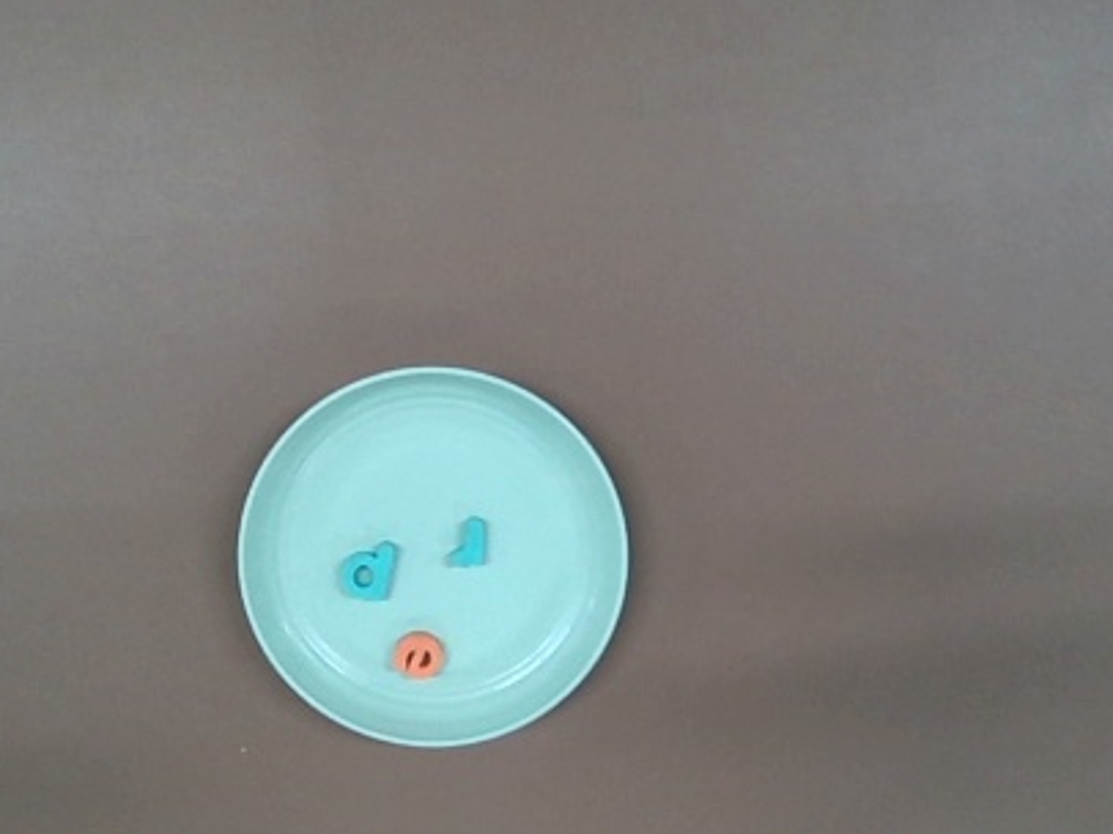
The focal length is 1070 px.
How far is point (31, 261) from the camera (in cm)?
53.3
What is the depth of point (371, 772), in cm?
59.2
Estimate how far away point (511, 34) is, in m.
0.518
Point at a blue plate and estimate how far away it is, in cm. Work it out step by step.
Location: (434, 522)
Opposite edges: (239, 556), (626, 556)
Size in the image = 626 - 239 = 387 px
Real size: about 19.8 cm
Depth = focal length * real size / size in the image = 1070 * 19.8 / 387 = 54.7 cm
